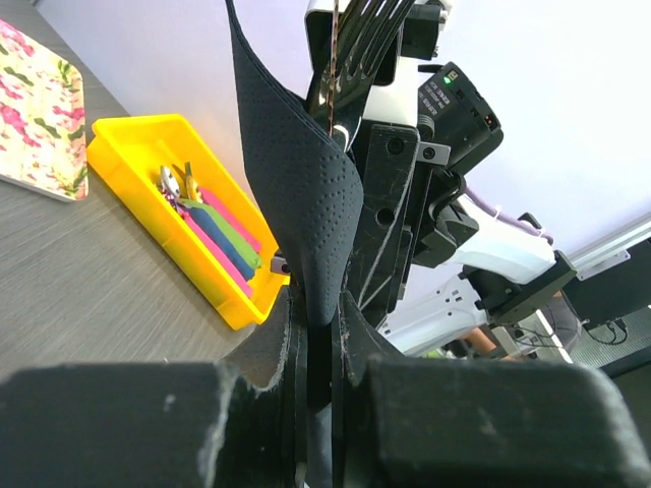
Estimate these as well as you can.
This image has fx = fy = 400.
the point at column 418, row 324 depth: 0.548 m
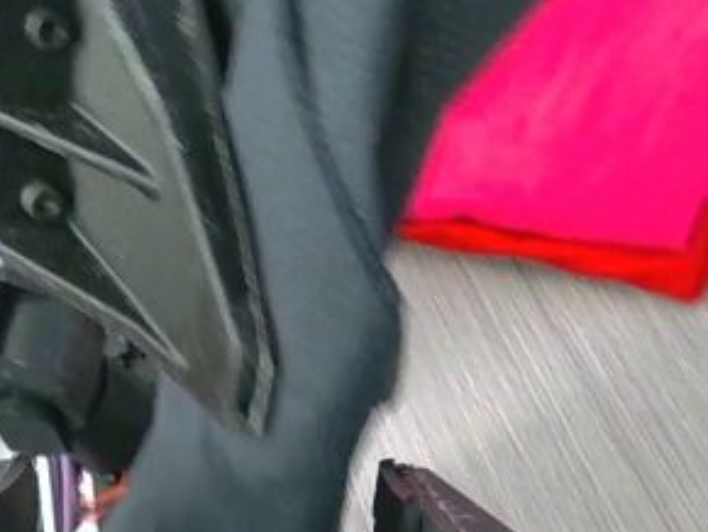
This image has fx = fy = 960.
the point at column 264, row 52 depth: 0.109 m
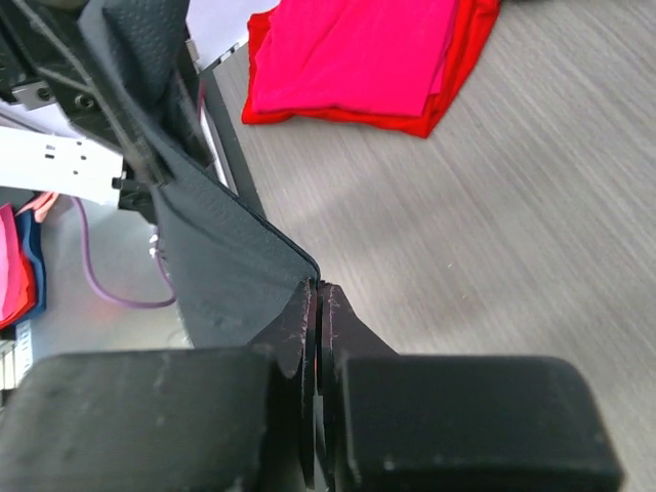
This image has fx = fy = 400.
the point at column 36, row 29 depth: 0.148 m
